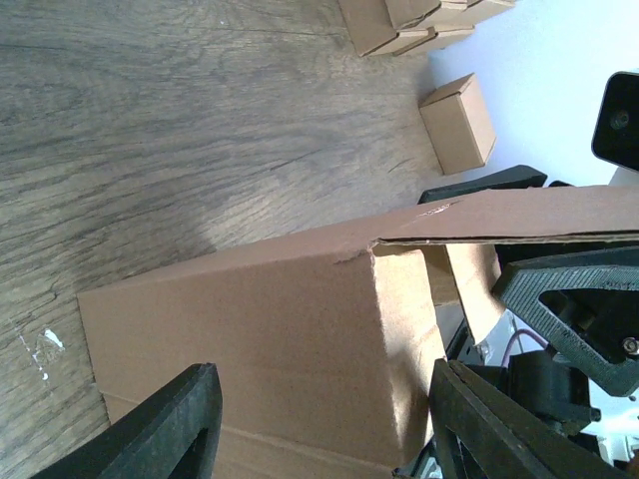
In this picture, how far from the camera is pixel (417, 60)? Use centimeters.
58.7 cm.
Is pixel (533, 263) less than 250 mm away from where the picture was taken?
Yes.
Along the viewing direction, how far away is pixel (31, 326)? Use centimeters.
18.3 cm.
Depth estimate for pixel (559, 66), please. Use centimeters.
57.4 cm.
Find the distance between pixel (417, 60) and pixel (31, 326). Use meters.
0.584 m.
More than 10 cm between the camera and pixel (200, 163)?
Yes.
